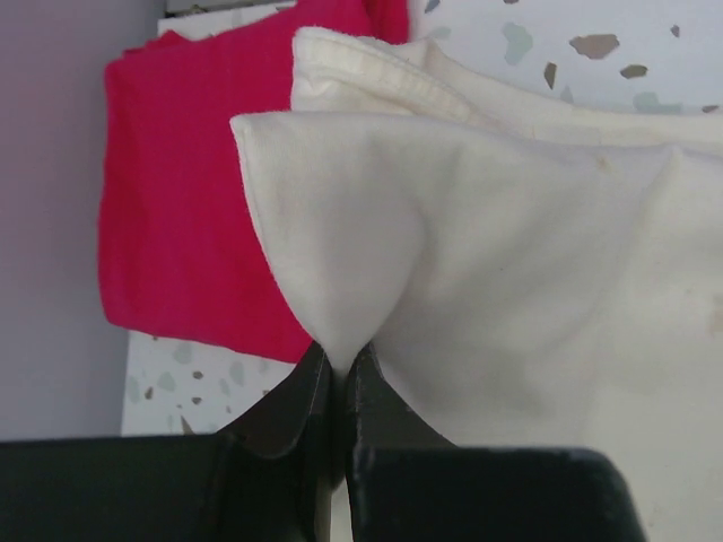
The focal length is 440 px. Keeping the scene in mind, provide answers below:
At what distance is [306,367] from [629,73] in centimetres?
20.1

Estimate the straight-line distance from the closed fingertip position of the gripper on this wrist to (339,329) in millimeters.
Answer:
23

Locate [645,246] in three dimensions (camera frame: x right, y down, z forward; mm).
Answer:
(116, -12, 183)

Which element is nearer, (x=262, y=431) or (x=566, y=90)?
(x=262, y=431)

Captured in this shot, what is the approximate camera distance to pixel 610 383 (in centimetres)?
19.3

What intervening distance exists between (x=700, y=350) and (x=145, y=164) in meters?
0.366

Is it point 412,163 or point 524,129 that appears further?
point 524,129

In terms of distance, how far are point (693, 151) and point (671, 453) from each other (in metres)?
0.126

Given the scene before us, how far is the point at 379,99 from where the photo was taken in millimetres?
164

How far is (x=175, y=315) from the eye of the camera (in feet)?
1.057

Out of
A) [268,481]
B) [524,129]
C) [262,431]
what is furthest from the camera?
[524,129]

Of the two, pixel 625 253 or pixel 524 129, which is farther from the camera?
pixel 524 129

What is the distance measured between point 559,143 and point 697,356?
105 mm

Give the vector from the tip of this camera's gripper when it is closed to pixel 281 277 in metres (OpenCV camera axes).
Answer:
(-0.016, -0.024, -0.023)

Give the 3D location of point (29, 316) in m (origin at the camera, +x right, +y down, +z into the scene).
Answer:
(-0.262, 0.033, 0.336)

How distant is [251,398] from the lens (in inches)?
12.55

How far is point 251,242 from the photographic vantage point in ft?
0.947

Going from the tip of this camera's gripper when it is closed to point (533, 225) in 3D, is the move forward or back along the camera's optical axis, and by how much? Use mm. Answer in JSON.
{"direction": "forward", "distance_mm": 28}

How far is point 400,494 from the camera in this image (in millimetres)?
31

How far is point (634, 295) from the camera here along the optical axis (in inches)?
7.37

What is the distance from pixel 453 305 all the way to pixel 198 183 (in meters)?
0.219

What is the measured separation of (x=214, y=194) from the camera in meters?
0.304

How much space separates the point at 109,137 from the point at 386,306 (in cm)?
30.5

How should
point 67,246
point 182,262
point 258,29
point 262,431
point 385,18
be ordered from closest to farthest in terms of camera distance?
point 262,431 → point 385,18 → point 258,29 → point 182,262 → point 67,246

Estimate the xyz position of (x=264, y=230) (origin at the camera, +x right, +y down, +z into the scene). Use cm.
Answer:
(-2.9, -1.2, 12.4)

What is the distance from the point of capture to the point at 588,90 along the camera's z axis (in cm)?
21.0

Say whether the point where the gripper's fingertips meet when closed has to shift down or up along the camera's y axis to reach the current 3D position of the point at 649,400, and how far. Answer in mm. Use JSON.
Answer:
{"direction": "down", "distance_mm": 30}
